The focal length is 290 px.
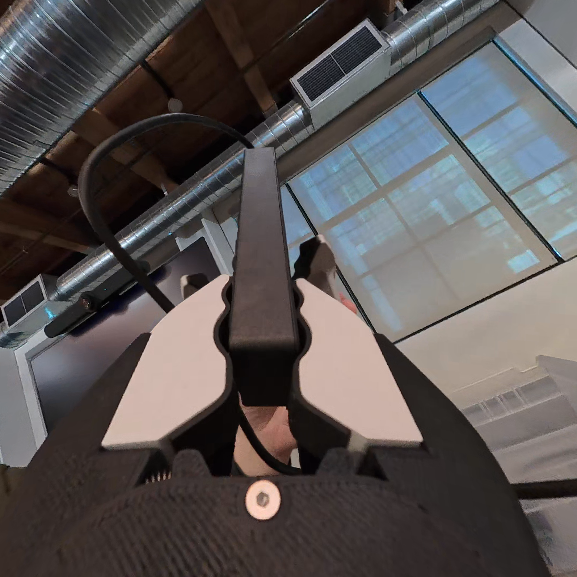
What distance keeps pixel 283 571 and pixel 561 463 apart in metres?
0.31

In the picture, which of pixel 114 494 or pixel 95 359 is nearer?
pixel 114 494

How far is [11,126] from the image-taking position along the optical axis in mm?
1481

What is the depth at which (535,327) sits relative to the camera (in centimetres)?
245.8

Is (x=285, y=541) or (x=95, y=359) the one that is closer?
(x=285, y=541)

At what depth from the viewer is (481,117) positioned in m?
2.88

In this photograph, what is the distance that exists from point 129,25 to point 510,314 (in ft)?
10.41

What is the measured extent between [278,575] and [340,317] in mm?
71

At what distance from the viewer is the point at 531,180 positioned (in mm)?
2701

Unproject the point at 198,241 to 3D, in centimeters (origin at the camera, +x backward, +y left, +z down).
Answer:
(-167.6, 53.9, -26.8)

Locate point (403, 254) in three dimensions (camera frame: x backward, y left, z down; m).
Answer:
(-2.892, -1.072, -0.319)

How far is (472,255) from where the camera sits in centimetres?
273.3

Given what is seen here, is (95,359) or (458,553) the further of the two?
(95,359)

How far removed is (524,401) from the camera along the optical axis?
0.42m

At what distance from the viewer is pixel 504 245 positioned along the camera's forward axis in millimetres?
2679

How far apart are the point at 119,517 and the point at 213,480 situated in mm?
16

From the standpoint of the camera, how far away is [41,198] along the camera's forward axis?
8.528 feet

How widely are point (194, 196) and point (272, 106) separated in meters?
1.10

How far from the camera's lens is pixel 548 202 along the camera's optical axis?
8.665 ft

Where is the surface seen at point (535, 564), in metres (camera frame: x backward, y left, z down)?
(-0.048, -0.039, 0.044)

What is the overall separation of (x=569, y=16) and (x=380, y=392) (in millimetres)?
3851
